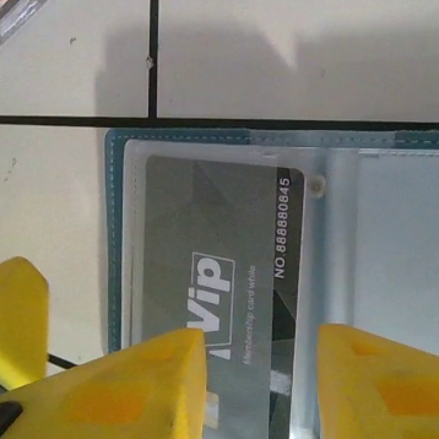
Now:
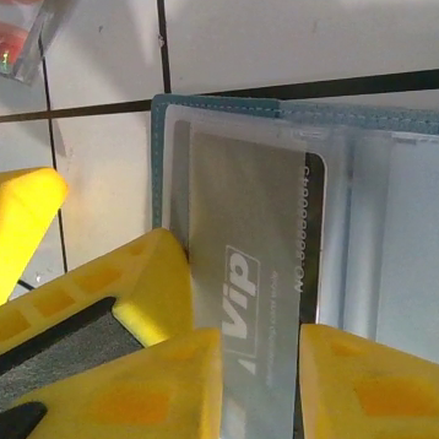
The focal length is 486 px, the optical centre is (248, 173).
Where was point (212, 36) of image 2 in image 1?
[210, 65]
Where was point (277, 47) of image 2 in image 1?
[281, 84]
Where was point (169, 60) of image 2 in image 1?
[156, 82]
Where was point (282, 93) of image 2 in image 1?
[282, 126]
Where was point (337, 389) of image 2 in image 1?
on the gripper
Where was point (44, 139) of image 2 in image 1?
out of view
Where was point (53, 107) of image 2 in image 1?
out of view
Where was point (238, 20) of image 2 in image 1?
[241, 55]
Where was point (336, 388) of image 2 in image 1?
on the gripper
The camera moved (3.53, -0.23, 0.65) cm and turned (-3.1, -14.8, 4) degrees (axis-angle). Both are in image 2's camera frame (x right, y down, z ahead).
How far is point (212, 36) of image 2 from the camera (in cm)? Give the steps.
Same point in image 1: (210, 65)
Lens distortion: small
With the camera's turn undone = (210, 65) rotated by (3.1, 14.8, -4) degrees = (328, 34)
Disparity in x = 328 - 212 = 116 px
Pixels from centre = 328 - 248 = 80 px
Depth = (focal length × move right - pixels from centre × move ahead) / disparity = (486 × 3.53 - 80 × 0.65) / 116 = (1715.58 - 52) / 116 = 1663.58 / 116 = 14.3 cm
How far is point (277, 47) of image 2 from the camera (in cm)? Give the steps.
Same point in image 1: (281, 84)
Lens distortion: small
With the camera's turn undone = (281, 84) rotated by (3.1, 14.8, -4) degrees = (406, 44)
Disparity in x = 406 - 277 = 129 px
Pixels from centre = 406 - 248 = 158 px
Depth = (focal length × move right - pixels from centre × move ahead) / disparity = (486 × 3.53 - 158 × 0.65) / 129 = (1715.58 - 102.7) / 129 = 1612.88 / 129 = 12.5 cm
